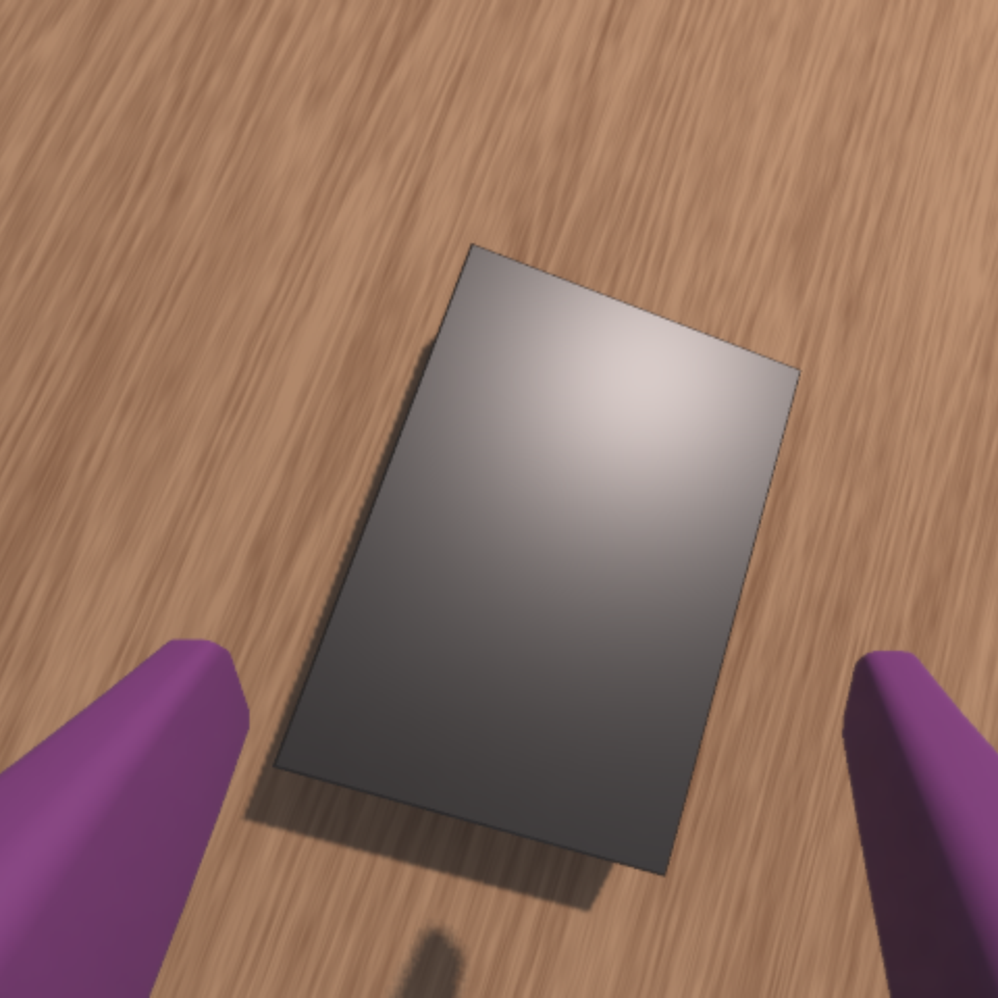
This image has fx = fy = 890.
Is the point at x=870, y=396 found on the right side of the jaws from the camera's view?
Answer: yep
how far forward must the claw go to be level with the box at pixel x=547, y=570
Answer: 9.8 cm
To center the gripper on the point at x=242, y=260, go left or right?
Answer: left
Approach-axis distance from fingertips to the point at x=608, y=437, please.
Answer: 12.5 cm
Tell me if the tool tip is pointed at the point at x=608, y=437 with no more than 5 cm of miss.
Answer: yep
